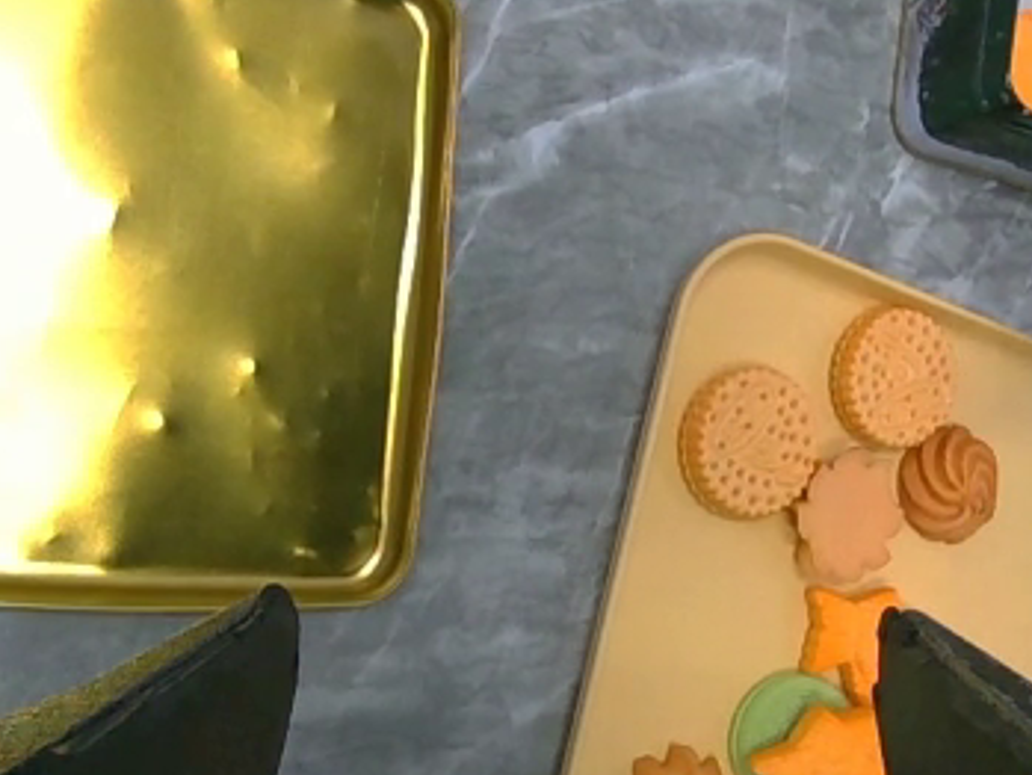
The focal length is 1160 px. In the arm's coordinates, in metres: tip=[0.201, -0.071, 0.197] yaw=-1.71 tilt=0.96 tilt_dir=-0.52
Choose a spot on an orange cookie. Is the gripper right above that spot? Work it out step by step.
Orange cookie: at (746, 436)
Where the gripper would land: (291, 538)
Offset right in the image ~ 0.137 m
Offset up in the image ~ 0.030 m
Image right, in the arm's axes = (cos(yaw), sin(yaw)) = (cos(-1.71), sin(-1.71)) = (-0.139, -0.990)
Image up, in the arm's axes = (-sin(yaw), cos(yaw)) = (0.990, -0.139)
Move = offset right * image right + offset up * image up = 0.137 * (-0.139, -0.990) + 0.030 * (0.990, -0.139) = (0.011, -0.140) m
Goal = tip + move = (0.201, -0.071) + (0.011, -0.140) = (0.212, -0.211) m
Distance to move = sqrt(0.011**2 + (-0.140)**2) = 0.140 m
Lined up (within 0.02 m)? 0.140 >= 0.02, so no
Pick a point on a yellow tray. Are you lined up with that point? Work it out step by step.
Yellow tray: at (72, 155)
Where the gripper would land: (291, 538)
Offset right in the image ~ -0.055 m
Offset up in the image ~ 0.097 m
Image right, in the arm's axes = (cos(yaw), sin(yaw)) = (cos(-1.71), sin(-1.71)) = (-0.139, -0.990)
Image up, in the arm's axes = (-sin(yaw), cos(yaw)) = (0.990, -0.139)
Move = offset right * image right + offset up * image up = -0.055 * (-0.139, -0.990) + 0.097 * (0.990, -0.139) = (0.104, 0.041) m
Goal = tip + move = (0.201, -0.071) + (0.104, 0.041) = (0.305, -0.030) m
Distance to move = sqrt(0.104**2 + 0.041**2) = 0.112 m
Lined up (within 0.02 m)? 0.112 >= 0.02, so no
